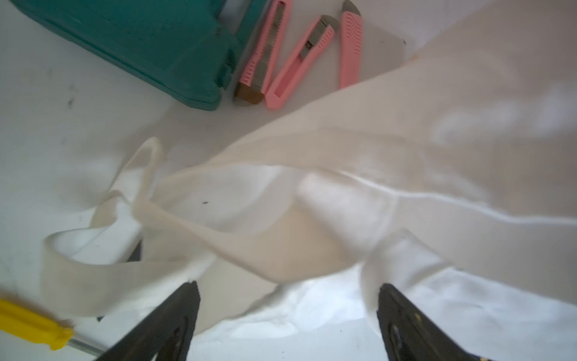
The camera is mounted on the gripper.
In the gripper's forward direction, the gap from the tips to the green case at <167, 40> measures 15.0 centimeters.
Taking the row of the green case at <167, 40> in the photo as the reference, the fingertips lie below it.
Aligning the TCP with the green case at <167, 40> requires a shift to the left.
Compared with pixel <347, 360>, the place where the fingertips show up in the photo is higher.
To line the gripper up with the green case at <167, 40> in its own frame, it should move 10.8 centimeters to the left and 11.1 centimeters up.
